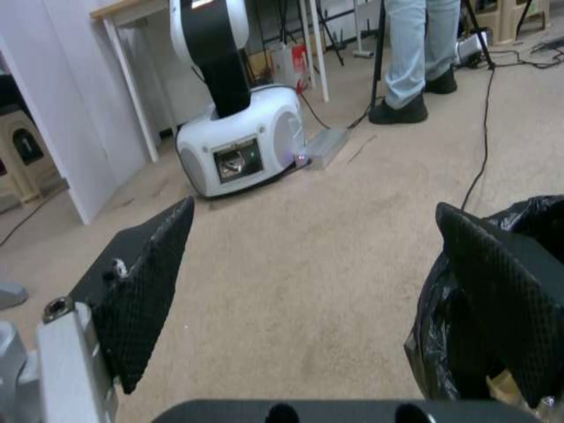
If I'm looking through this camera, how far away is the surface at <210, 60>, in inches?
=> It's about 39.4in away.
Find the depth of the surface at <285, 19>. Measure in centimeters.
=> The camera is 295.0cm from the surface at <285, 19>.
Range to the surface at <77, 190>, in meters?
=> Somewhere near 1.384m.
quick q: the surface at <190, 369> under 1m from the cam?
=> yes
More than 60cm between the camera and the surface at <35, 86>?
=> yes
